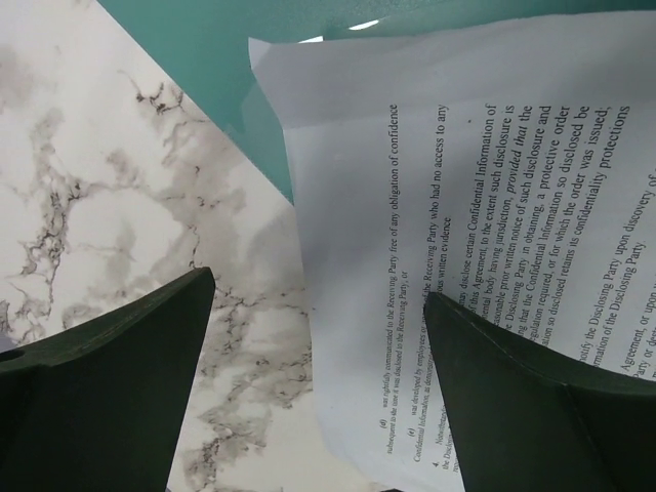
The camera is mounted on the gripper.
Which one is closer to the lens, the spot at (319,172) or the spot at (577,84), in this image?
The spot at (577,84)
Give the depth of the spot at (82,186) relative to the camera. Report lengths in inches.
Around 7.6 inches
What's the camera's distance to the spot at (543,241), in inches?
Around 5.0 inches
